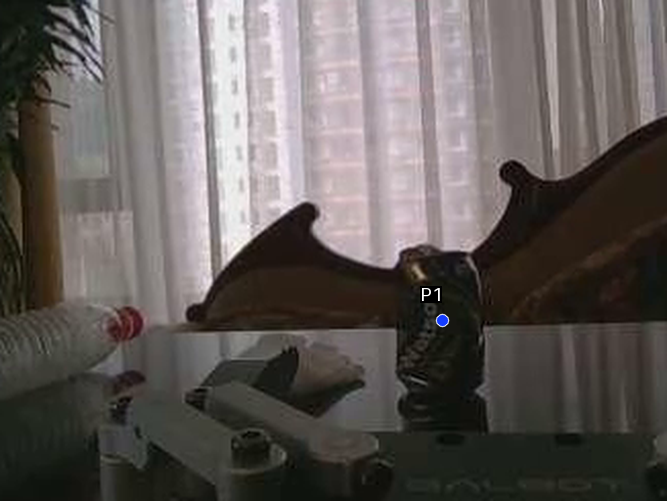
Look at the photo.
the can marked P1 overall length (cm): 9.5
